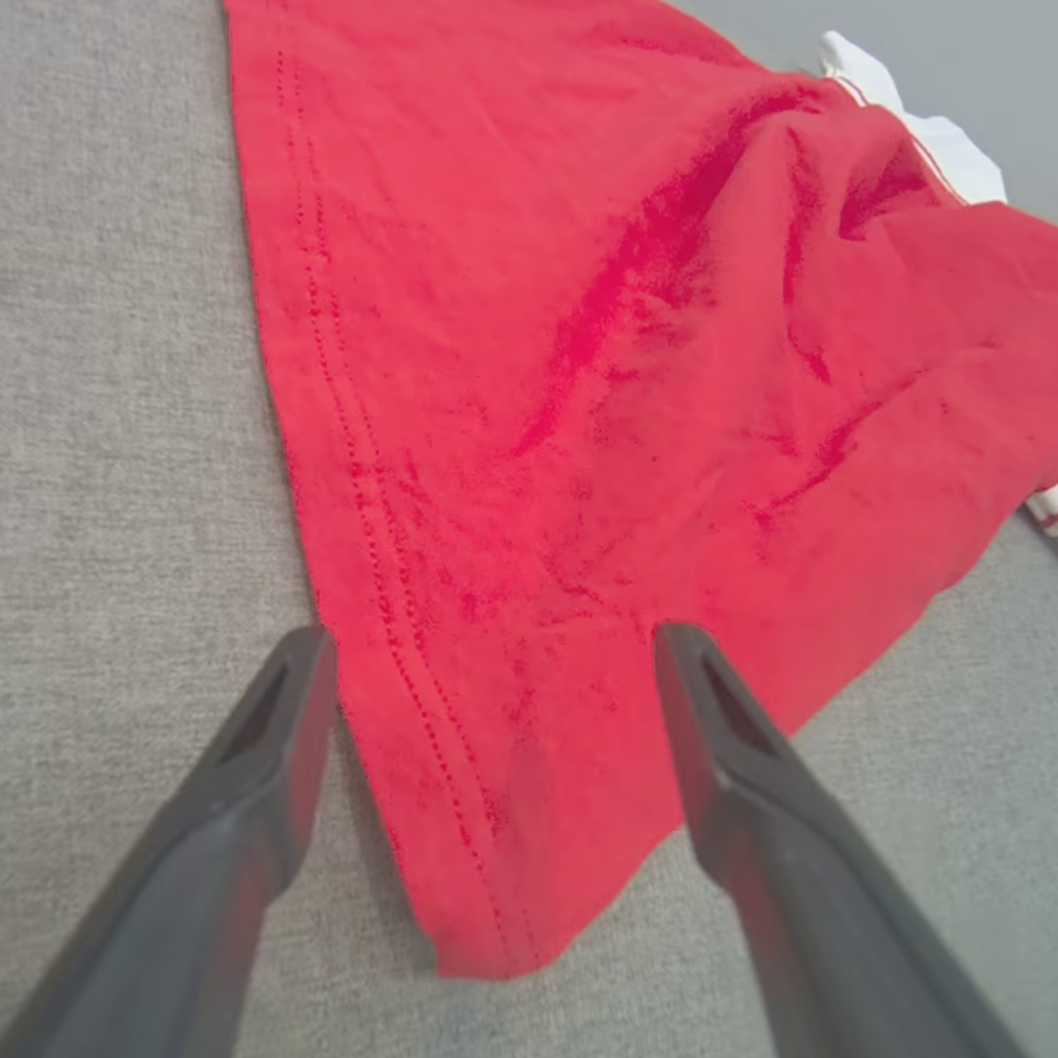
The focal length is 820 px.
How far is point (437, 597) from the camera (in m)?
0.16
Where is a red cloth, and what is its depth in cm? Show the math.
Position in the image: (692, 378)
Edges: (231, 22), (844, 683)
Span in pixels = √((844 − 231)² + (683 − 22)²) = 901 px
Real span ≈ 22.5 cm
Depth = focal length × real span / span in pixels = 820 × 22.5 / 901 = 20.5 cm
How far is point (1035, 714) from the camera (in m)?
0.24
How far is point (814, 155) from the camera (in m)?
0.25
